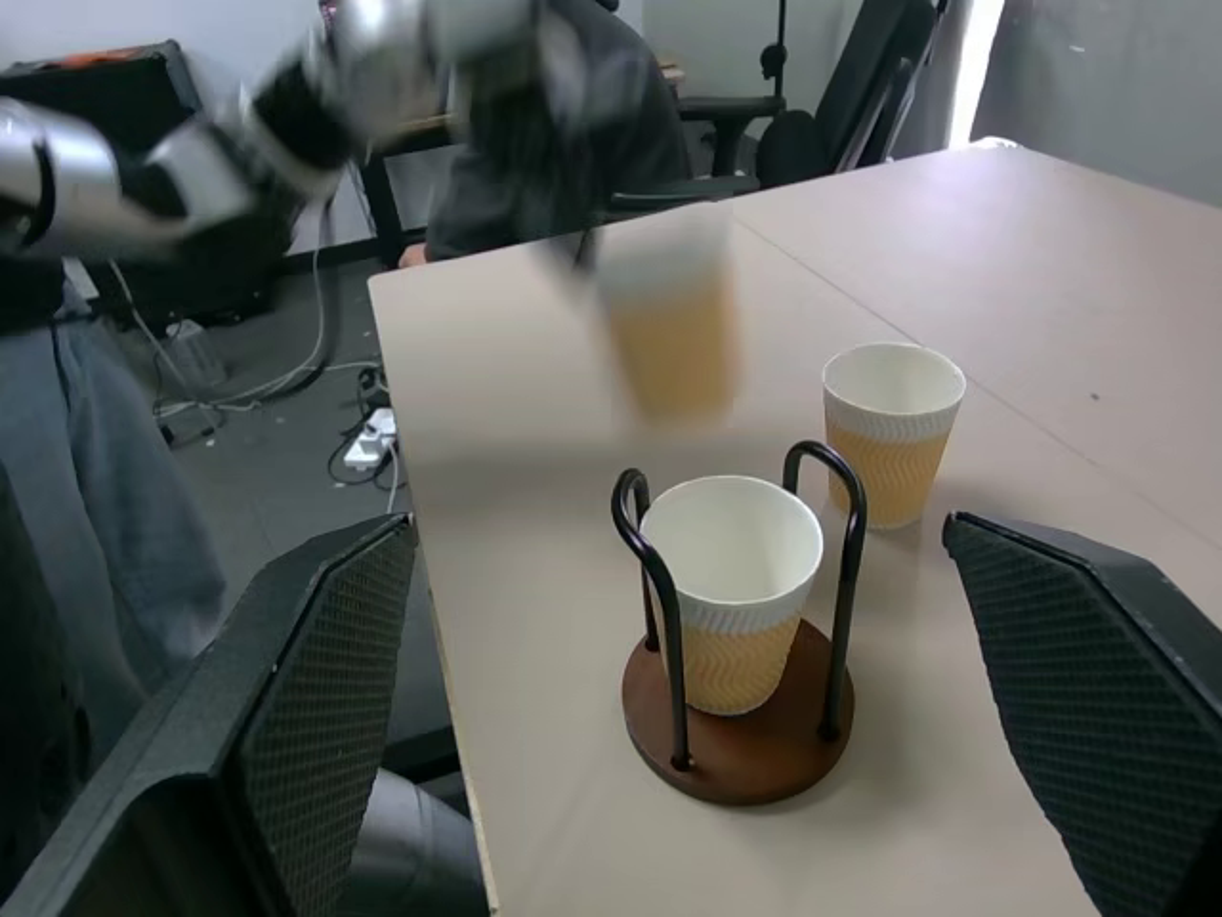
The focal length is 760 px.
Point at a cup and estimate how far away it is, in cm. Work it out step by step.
Location: (898, 425)
Edges: (825, 412), (942, 453)
Apparent span = √((942 − 825)² + (453 − 412)²) = 124 px
Physical span ≈ 6.1 cm
Distance = focal length × physical span / apparent span = 760 × 6.1 / 124 = 37.4 cm
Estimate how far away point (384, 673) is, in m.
0.09
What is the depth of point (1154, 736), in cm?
6.6
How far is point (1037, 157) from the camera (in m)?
0.88
